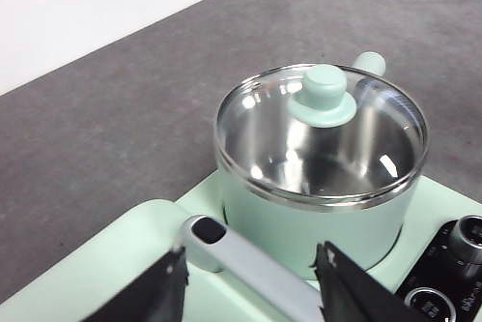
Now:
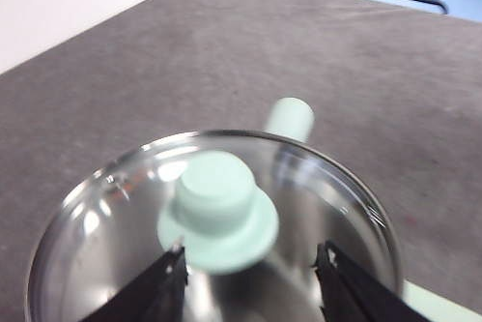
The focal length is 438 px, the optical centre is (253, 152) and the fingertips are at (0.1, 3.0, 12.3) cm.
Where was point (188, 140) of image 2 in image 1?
[301, 68]
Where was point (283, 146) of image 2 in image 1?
[364, 78]
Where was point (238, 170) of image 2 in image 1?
[340, 74]
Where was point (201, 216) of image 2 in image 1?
[316, 94]
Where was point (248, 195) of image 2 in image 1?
[343, 88]
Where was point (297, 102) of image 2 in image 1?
[376, 56]
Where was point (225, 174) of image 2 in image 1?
[333, 74]
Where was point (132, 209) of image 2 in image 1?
[270, 104]
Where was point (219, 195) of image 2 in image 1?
[328, 84]
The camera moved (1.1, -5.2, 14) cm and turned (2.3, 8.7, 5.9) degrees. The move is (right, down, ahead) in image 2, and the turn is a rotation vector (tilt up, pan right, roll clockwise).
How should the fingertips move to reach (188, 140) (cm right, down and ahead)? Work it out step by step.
Match in image 1: (301, 68)
Lens distortion: small
With the camera's turn undone = (301, 68) rotated by (-2.3, -8.7, -5.9) degrees = (226, 85)
Parallax in y = 85 − 140 = -55 px
Pixels from centre = 85 − 152 = -67 px
Depth = (focal length × move down − pixels from centre × move ahead) / parallax = (438 × (-5.2) − (-67) × 14) / (-55) = (-2277.6 − (-938)) / (-55) = -1339.6 / (-55) = 24.4 cm
Right of the camera = (x − centre x) × depth / focal length = (188 − 253) × 24.4 / 438 = -3.6 cm
Down from the camera = (y − centre y) × depth / focal length = (140 − 152) × 24.4 / 438 = -0.7 cm
From the fingertips = (right, down, depth) − fingertips = (-3.6, -0.7, 24.4) − (0.1, 3.0, 12.3) = (-3.7, -3.7, 12.1) cm
Between the fingers? no
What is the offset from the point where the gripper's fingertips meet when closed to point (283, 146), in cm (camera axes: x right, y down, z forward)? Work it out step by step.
Match in image 1: (364, 78)
Lens distortion: small
With the camera's turn undone = (364, 78) rotated by (-2.3, -8.7, -5.9) degrees = (288, 90)
Parallax in y = 90 − 146 = -56 px
Pixels from centre = 90 − 152 = -62 px
Depth = (focal length × move down − pixels from centre × move ahead) / parallax = (438 × (-5.2) − (-62) × 14) / (-56) = (-2277.6 − (-868)) / (-56) = -1409.6 / (-56) = 25.2 cm
Right of the camera = (x − centre x) × depth / focal length = (283 − 253) × 25.2 / 438 = 1.7 cm
Down from the camera = (y − centre y) × depth / focal length = (146 − 152) × 25.2 / 438 = -0.3 cm
From the fingertips = (right, down, depth) − fingertips = (1.7, -0.3, 25.2) − (0.1, 3.0, 12.3) = (1.6, -3.3, 12.9) cm
Between the fingers? no
